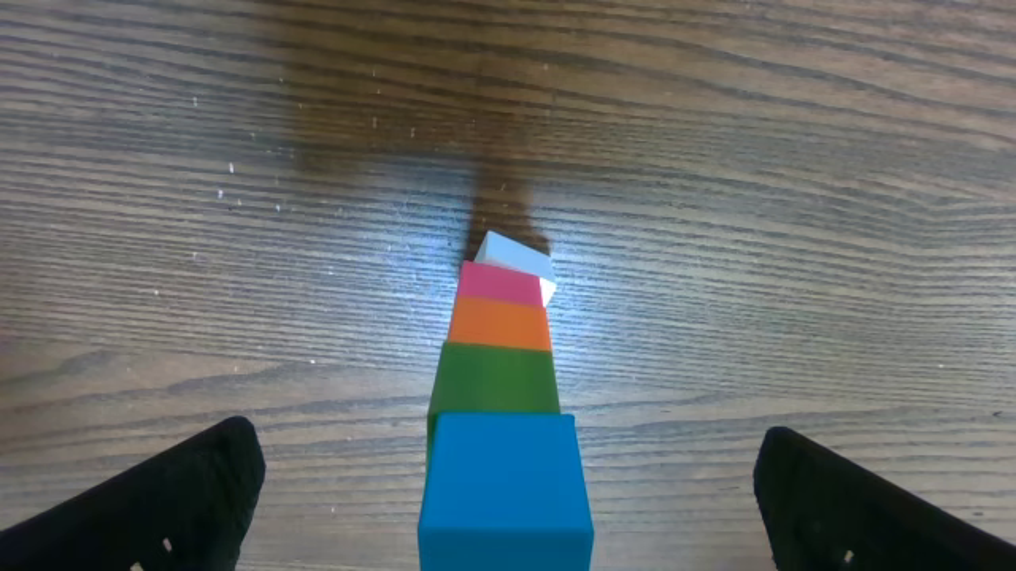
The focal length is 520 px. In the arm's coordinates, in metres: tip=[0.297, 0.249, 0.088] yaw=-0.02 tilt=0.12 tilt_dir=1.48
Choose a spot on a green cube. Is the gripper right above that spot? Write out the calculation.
Green cube: pixel (496, 379)
Where the gripper would land: (507, 420)
Error right in the picture ≈ -0.002 m
Error up in the picture ≈ 0.006 m
Picture right, in the arm's axes = (cos(yaw), sin(yaw)) = (cos(-0.02), sin(-0.02)) = (1.000, -0.020)
Picture up, in the arm's axes = (-sin(yaw), cos(yaw)) = (0.020, 1.000)
Move = error right * picture right + error up * picture up = -0.002 * (1.000, -0.020) + 0.006 * (0.020, 1.000) = (-0.002, 0.006) m
Goal = tip + move = (0.297, 0.249) + (-0.002, 0.006) = (0.295, 0.255) m
Distance to move = sqrt((-0.002)^2 + 0.006^2) = 0.006 m
Lined up (within 0.02 m)? 0.006 < 0.02, so yes
